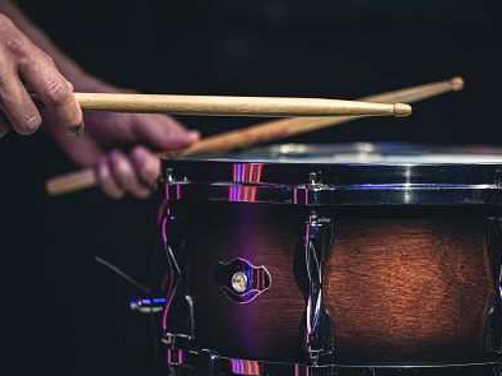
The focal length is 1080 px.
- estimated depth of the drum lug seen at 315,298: 867 millimetres
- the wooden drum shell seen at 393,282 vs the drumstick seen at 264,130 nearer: the wooden drum shell
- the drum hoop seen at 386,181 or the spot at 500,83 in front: the drum hoop seen at 386,181
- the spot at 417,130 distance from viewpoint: 1560 millimetres
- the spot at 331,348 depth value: 871 millimetres
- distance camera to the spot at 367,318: 874 millimetres
